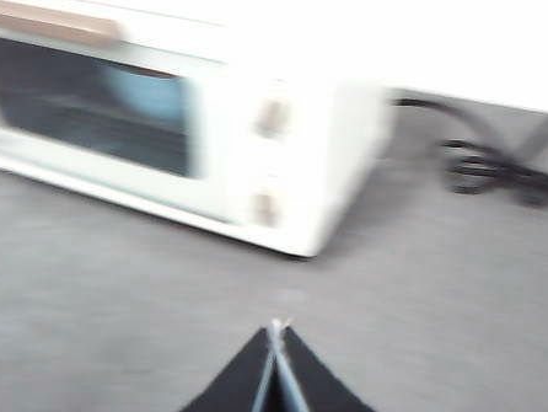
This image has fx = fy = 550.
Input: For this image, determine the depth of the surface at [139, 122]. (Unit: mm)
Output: About 440 millimeters
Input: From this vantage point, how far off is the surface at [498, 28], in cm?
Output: About 67.3 centimeters
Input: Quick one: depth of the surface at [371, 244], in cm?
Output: About 49.5 centimeters
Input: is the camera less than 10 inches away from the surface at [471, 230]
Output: Nope
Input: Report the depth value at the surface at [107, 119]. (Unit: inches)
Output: About 17.9 inches
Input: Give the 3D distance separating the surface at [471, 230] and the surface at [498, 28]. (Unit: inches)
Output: About 11.7 inches
